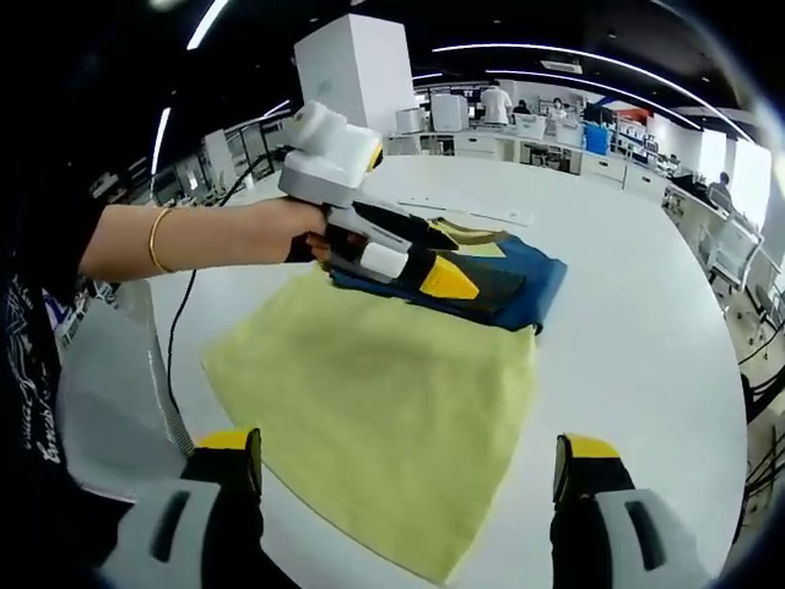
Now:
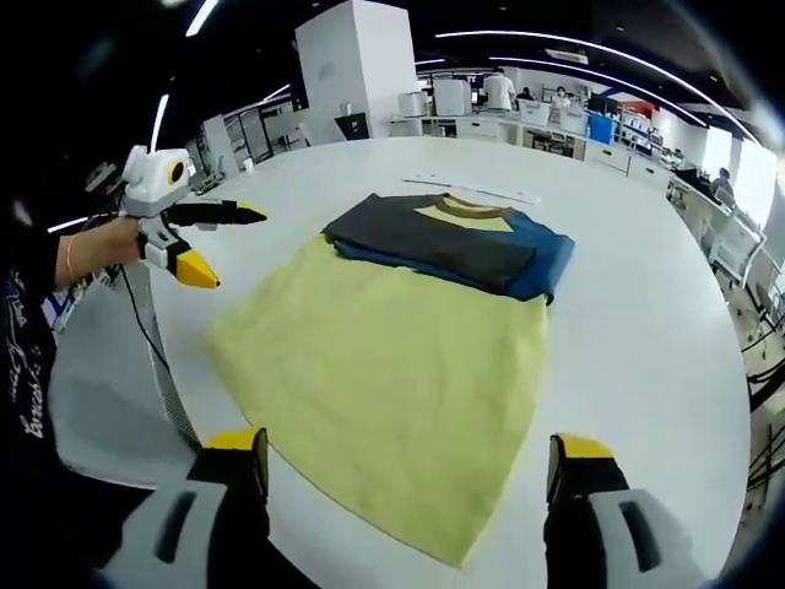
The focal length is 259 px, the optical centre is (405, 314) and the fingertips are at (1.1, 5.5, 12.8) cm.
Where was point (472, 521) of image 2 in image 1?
[456, 542]
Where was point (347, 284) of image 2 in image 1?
[341, 313]
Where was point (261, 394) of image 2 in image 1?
[257, 415]
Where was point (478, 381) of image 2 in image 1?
[466, 410]
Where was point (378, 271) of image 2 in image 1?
[371, 301]
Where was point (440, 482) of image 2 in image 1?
[426, 506]
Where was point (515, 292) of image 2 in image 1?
[505, 322]
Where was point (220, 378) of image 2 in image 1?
[218, 398]
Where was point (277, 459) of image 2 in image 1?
[271, 477]
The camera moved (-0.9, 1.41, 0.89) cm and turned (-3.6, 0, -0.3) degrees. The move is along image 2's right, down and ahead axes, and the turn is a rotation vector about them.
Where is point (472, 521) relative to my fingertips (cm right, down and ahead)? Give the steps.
In image 1: (456, 542)
Lens distortion: too large to triangulate
Depth by eye ≈ 11.9 cm
Right of the camera ≈ 4.2 cm
Down from the camera ≈ 12.9 cm
Offset = (right, down, depth) - fingertips = (4.2, 12.9, 11.9) - (1.1, 5.5, 12.8) = (3.1, 7.4, -0.9) cm
Would the fingertips close on that exact spot? no
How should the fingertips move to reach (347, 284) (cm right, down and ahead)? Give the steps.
In image 1: (341, 313)
Lens distortion: too large to triangulate
Depth by eye ≈ 28.6 cm
Right of the camera = (x - centre x) · depth / focal length = (347 - 405) · 28.6 / 259 = -6.4 cm
Down from the camera = (y - centre y) · depth / focal length = (284 - 314) · 28.6 / 259 = -3.3 cm
Offset = (right, down, depth) - fingertips = (-6.4, -3.3, 28.6) - (1.1, 5.5, 12.8) = (-7.5, -8.8, 15.8) cm
Would the fingertips close on that exact spot? no
